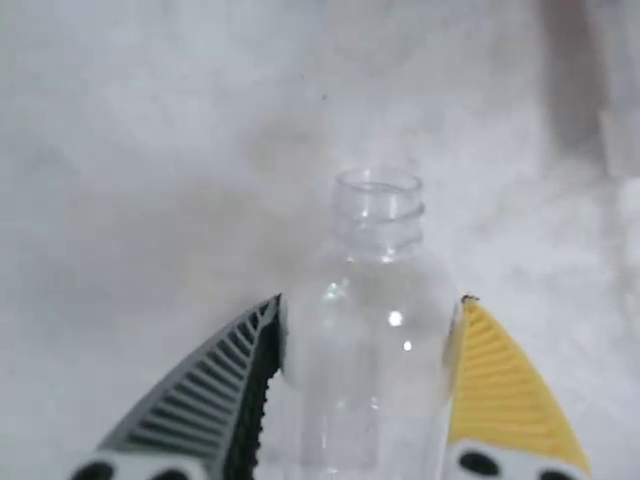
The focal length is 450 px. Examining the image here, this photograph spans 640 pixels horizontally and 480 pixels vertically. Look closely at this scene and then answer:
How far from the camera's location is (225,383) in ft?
0.307

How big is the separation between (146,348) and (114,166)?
59 mm

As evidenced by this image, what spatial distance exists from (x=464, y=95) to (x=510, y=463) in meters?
0.088

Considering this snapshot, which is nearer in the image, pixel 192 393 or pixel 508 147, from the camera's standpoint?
pixel 192 393

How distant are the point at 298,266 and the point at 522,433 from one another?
0.075 metres

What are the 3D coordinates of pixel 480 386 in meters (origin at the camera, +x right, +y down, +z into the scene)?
(0.032, 0.029, 0.090)

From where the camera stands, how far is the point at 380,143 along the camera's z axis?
0.407 ft

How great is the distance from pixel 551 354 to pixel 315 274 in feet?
0.255

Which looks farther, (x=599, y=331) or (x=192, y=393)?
(x=599, y=331)

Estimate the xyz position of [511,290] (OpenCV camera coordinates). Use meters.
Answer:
(0.057, 0.014, 0.135)

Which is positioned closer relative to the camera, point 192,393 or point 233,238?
point 192,393

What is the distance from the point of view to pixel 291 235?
0.436ft

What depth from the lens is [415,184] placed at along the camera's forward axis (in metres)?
0.127

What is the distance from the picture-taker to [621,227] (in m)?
0.128

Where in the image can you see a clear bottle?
(377,235)

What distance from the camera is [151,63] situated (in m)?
0.121

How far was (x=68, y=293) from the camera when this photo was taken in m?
0.142

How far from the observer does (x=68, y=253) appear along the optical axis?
0.454 ft
